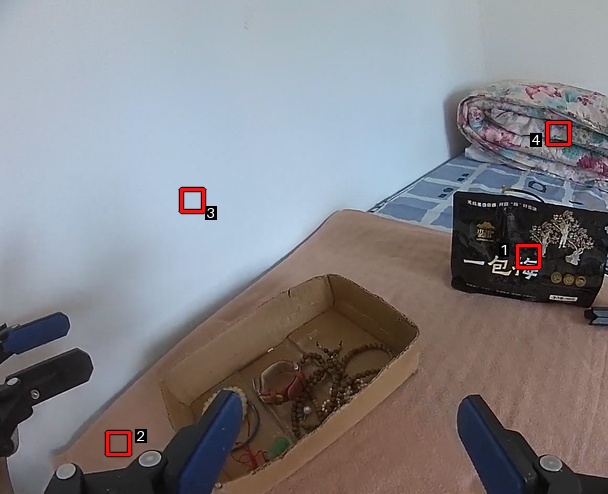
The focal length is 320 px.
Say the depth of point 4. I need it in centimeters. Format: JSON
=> {"estimate_cm": 75.5}
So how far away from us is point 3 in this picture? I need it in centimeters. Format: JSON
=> {"estimate_cm": 47.3}
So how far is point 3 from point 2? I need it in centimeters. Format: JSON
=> {"estimate_cm": 36.4}
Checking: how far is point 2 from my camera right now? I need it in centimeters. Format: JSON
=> {"estimate_cm": 32.0}
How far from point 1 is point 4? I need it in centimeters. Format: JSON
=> {"estimate_cm": 74.8}
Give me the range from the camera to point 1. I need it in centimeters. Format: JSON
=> {"estimate_cm": 36.5}
